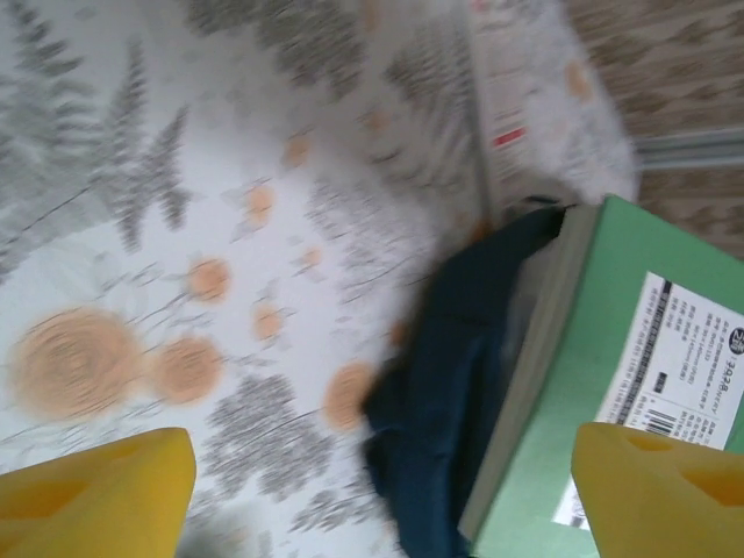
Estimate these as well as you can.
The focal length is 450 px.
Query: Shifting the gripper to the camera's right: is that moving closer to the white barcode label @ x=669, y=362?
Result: yes
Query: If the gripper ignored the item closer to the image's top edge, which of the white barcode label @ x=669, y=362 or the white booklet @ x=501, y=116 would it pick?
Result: the white barcode label
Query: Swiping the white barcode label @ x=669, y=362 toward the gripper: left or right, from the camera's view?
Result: left
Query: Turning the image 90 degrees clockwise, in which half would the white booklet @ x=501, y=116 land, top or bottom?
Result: bottom
